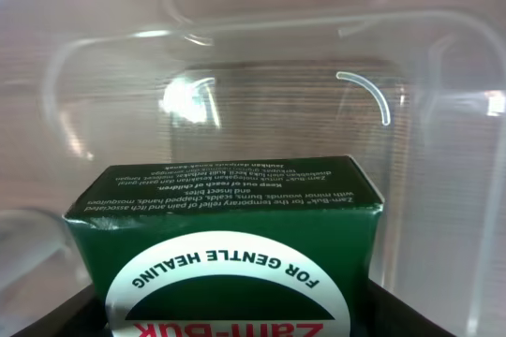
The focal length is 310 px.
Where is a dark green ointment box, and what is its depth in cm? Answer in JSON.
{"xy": [224, 243], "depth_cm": 6.2}
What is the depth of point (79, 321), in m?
0.06
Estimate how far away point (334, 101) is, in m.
0.14
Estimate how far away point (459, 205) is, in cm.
13.8
